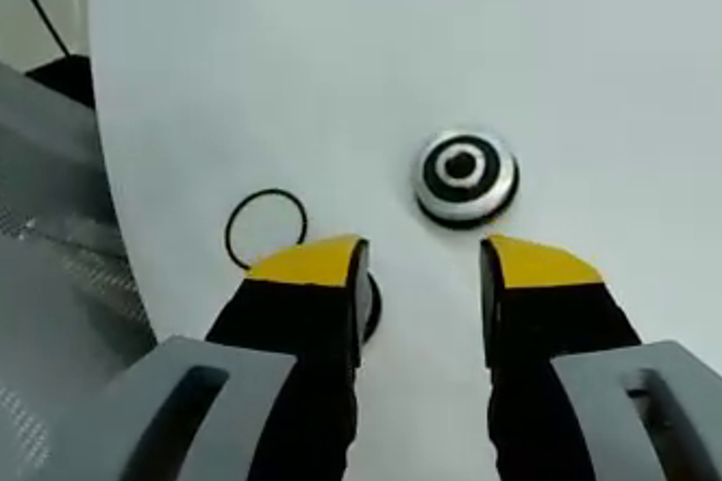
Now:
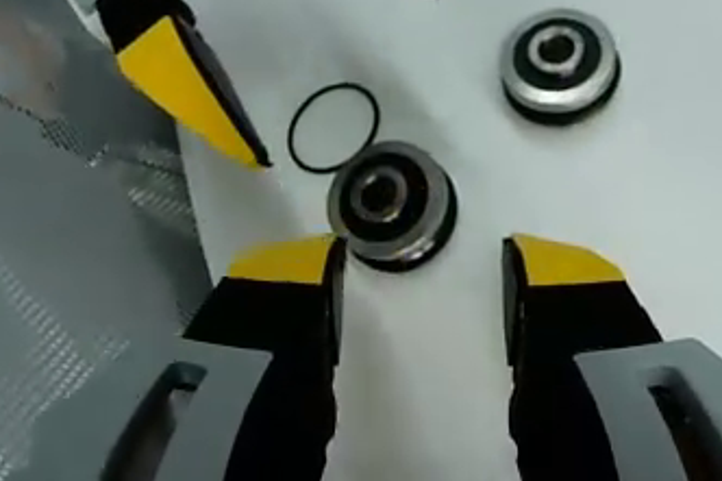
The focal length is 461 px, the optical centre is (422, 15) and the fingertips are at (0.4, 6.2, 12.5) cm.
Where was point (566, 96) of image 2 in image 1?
[472, 206]
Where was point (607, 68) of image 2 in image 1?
[508, 178]
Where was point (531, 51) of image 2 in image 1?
[439, 167]
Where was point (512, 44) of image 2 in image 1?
[422, 159]
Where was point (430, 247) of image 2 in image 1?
[363, 336]
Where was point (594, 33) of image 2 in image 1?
[494, 149]
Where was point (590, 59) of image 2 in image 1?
[491, 173]
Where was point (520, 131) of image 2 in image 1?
[433, 235]
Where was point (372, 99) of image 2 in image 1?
[300, 205]
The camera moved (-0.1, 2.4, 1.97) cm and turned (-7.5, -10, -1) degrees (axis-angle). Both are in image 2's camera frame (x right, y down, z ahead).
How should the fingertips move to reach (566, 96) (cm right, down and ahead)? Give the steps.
Match in image 1: (472, 206)
Lens distortion: too large to triangulate
Estimated depth ≈ 14.1 cm
Right of the camera ≈ 4.6 cm
Down from the camera ≈ 2.6 cm
From the fingertips = (right, down, depth) − fingertips = (4.6, 2.6, 14.1) − (0.4, 6.2, 12.5) = (4.2, -3.6, 1.6) cm
Is that point where the fingertips would close? no
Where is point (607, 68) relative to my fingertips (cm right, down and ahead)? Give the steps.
Match in image 1: (508, 178)
Lens distortion: too large to triangulate
Estimated depth ≈ 14.2 cm
Right of the camera ≈ 6.1 cm
Down from the camera ≈ 1.7 cm
From the fingertips = (right, down, depth) − fingertips = (6.1, 1.7, 14.2) − (0.4, 6.2, 12.5) = (5.7, -4.5, 1.7) cm
Is that point where the fingertips would close? no
